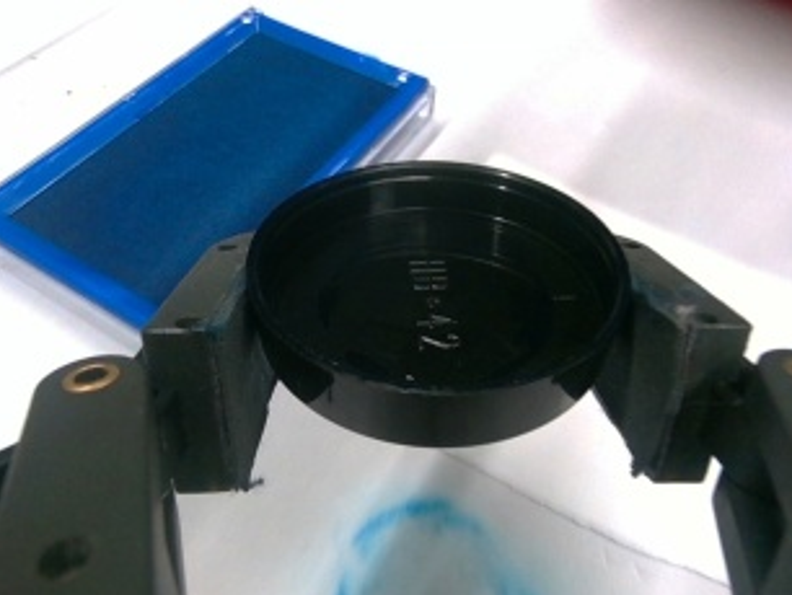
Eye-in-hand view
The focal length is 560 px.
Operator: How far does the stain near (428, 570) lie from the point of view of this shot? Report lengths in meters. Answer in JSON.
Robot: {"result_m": 0.130}
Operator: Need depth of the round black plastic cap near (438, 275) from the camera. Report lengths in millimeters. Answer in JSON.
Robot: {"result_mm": 109}
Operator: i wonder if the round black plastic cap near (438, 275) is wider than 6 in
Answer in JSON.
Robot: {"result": false}
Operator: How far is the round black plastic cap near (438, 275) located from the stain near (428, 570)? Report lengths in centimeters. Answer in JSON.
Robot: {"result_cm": 7.0}
